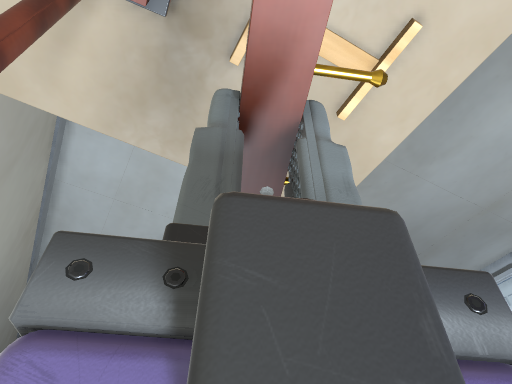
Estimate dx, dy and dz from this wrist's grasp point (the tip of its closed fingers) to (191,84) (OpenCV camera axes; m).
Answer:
(-0.087, -0.109, 0.309)

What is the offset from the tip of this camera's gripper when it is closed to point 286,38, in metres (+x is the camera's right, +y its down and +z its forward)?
(0.006, -0.020, -0.039)

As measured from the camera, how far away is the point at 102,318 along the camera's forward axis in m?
0.061

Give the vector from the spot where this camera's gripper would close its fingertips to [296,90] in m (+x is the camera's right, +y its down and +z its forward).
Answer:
(0.011, -0.007, -0.026)

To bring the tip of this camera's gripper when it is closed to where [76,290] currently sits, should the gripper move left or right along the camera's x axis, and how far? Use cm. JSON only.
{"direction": "left", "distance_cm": 3.6}

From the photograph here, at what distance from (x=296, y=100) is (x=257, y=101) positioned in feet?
0.047

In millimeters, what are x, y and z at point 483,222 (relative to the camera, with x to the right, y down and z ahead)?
(1149, 154, 1825)

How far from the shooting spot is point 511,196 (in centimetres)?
169.6

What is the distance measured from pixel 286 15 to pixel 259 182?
0.070m

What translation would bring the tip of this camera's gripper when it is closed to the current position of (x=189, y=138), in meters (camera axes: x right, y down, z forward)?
(-0.100, -0.048, 0.368)

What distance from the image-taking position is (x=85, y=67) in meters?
0.450

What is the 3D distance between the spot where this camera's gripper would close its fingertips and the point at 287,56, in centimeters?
3.9

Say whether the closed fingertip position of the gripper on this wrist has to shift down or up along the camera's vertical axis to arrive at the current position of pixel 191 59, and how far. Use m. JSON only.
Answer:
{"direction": "up", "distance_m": 0.132}

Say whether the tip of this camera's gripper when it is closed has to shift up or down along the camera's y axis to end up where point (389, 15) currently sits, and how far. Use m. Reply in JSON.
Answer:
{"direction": "up", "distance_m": 0.168}

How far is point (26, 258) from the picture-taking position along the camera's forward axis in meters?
1.784

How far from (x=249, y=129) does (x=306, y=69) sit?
0.104 feet

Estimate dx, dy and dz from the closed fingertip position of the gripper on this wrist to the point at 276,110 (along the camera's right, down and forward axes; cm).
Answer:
(0.4, -0.1, -2.0)

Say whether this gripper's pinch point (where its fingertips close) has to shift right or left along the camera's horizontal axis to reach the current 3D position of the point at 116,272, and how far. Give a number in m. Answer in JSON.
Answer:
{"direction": "left", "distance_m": 0.030}

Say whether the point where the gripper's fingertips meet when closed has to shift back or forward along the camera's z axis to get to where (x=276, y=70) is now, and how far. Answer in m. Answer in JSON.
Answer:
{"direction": "back", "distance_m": 0.031}

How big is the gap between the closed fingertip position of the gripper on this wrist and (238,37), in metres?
0.308
